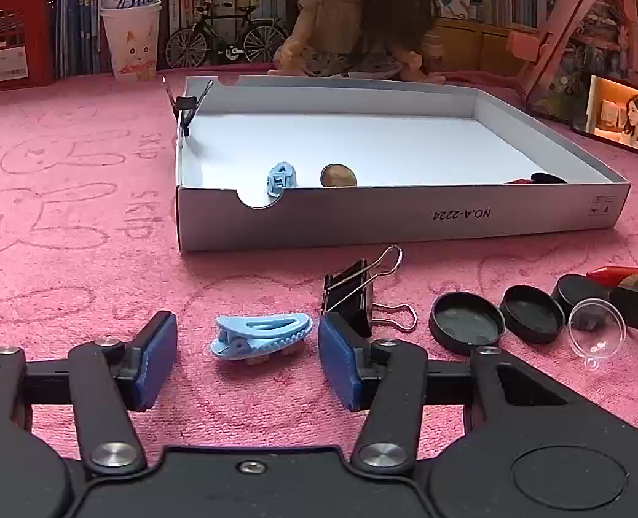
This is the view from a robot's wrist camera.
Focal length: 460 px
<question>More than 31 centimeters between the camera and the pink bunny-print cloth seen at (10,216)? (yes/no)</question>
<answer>no</answer>
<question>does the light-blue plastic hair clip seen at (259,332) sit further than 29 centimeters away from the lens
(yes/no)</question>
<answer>no</answer>
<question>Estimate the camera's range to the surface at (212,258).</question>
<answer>21.4 centimeters</answer>
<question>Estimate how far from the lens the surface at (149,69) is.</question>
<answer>50.0 centimeters</answer>
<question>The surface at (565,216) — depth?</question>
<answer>26.2 centimeters</answer>
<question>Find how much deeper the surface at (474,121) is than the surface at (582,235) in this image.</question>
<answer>17.2 centimeters</answer>
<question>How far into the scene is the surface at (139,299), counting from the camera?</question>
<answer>18.4 centimeters</answer>
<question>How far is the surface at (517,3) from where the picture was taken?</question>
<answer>63.9 centimeters</answer>
